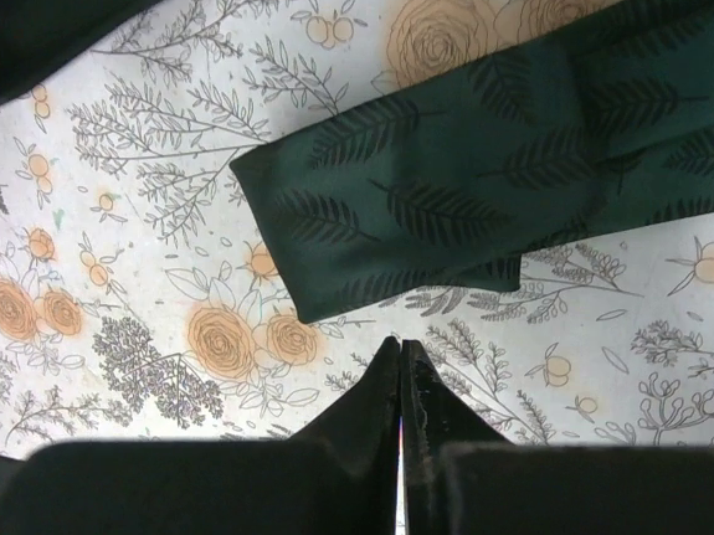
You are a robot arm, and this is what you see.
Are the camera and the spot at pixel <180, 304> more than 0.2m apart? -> yes
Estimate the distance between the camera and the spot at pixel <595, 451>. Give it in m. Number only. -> 0.032
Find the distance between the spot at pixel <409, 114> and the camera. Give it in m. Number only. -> 0.159
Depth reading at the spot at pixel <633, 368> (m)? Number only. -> 0.194
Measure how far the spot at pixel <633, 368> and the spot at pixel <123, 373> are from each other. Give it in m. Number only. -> 0.263
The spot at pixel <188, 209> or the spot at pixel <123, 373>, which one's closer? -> spot at pixel <188, 209>
